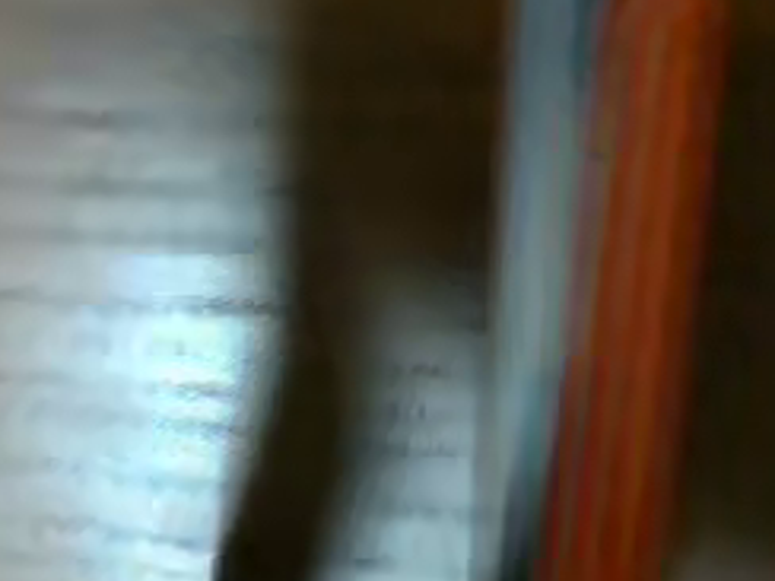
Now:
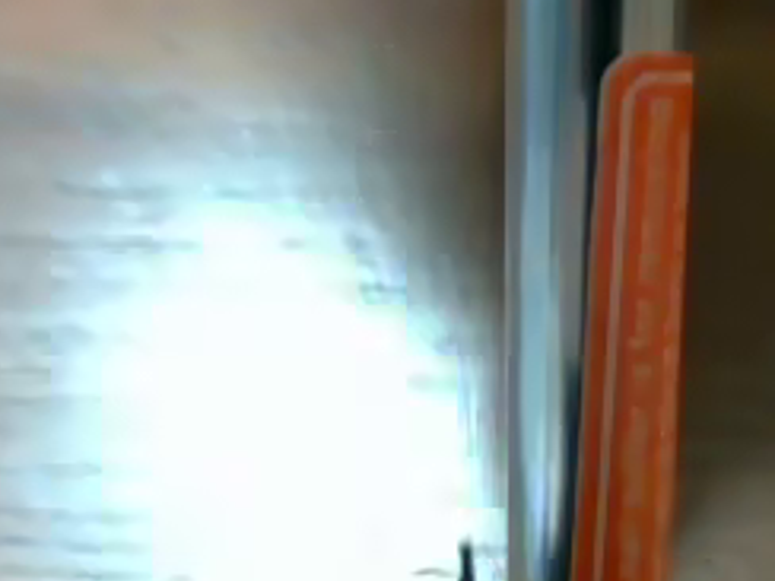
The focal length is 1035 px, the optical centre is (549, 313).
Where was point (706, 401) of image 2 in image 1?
out of view
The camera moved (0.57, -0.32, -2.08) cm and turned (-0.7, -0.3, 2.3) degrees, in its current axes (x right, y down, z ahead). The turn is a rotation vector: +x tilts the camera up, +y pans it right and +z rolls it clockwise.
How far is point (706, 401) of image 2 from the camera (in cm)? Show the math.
Match in image 1: out of view, so can't triangulate
Depth by eye ≈ 10.8 cm
